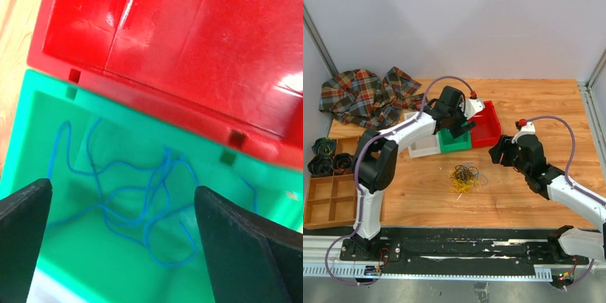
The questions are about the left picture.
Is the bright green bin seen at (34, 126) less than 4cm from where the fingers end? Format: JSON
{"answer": false}
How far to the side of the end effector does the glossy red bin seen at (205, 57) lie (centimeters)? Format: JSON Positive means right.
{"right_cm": 5.7}
